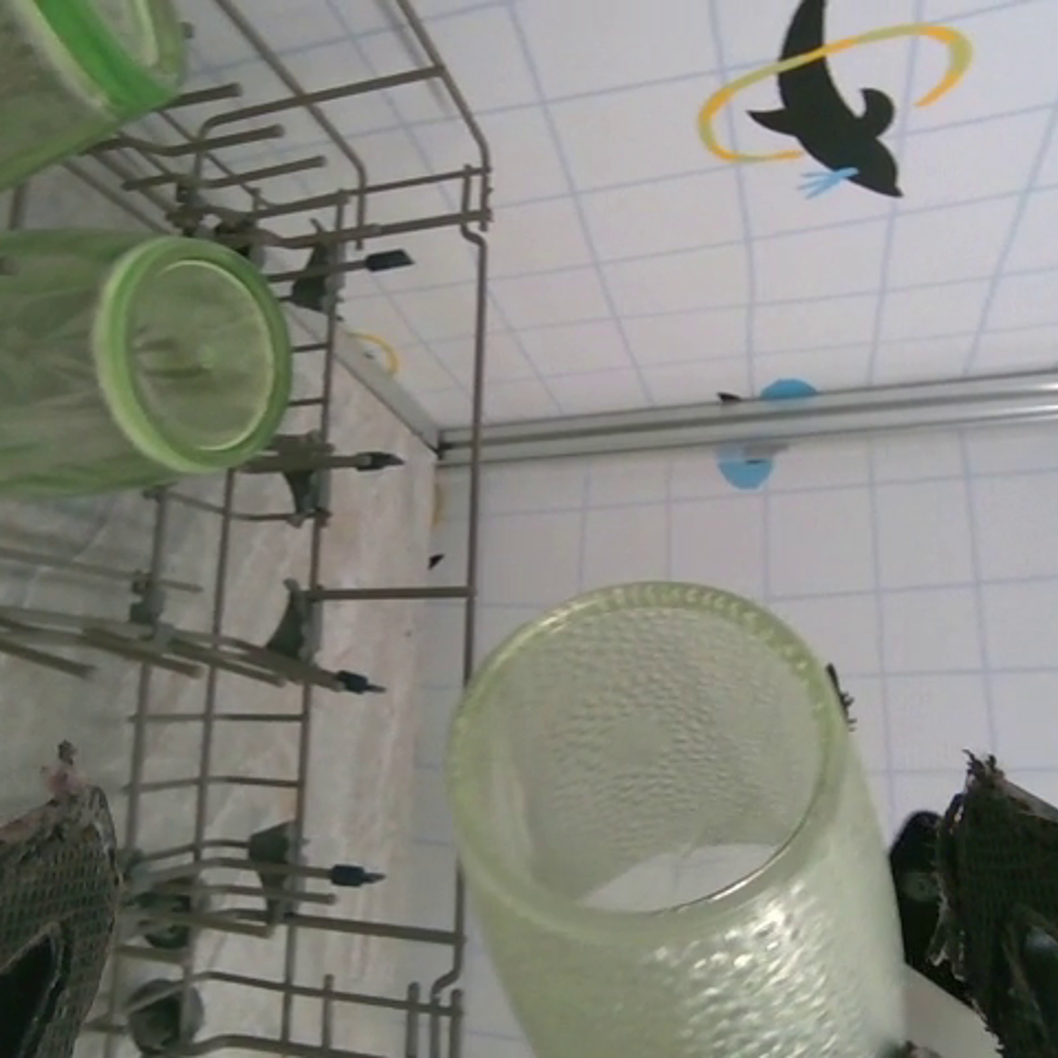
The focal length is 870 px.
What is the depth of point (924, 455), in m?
0.718
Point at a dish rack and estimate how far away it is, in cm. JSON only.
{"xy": [173, 175], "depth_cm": 40.2}
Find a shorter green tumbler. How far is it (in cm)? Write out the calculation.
Location: (117, 364)
Endpoints: (81, 232), (81, 492)
Size in pixels = 492 - 232 = 260 px
True size ≈ 6.9 cm
Distance = focal length · true size / size in pixels = 870 · 6.9 / 260 = 23.1 cm
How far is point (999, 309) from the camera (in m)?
0.603
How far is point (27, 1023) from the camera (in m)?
0.080
